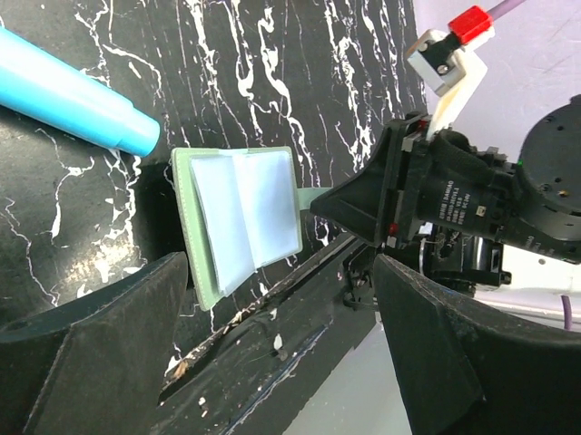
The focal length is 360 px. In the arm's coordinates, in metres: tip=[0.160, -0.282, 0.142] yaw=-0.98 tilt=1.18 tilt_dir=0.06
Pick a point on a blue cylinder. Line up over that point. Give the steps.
Blue cylinder: at (43, 88)
Where the gripper would land: (130, 253)
Error right in the image ≈ -0.061 m
Error up in the image ≈ 0.080 m
Image right, in the arm's axes = (cos(yaw), sin(yaw)) = (cos(-0.98), sin(-0.98)) = (0.557, -0.830)
Image up, in the arm's axes = (-sin(yaw), cos(yaw)) = (0.830, 0.557)
Move = error right · image right + error up · image up = -0.061 · (0.557, -0.830) + 0.080 · (0.830, 0.557) = (0.032, 0.095) m
New position = tip + move = (0.160, -0.282) + (0.032, 0.095) = (0.192, -0.187) m
Length of the move = √(0.032² + 0.095²) = 0.100 m
Lined up to begin with (within 0.02 m)? 0.100 ≥ 0.02, so no
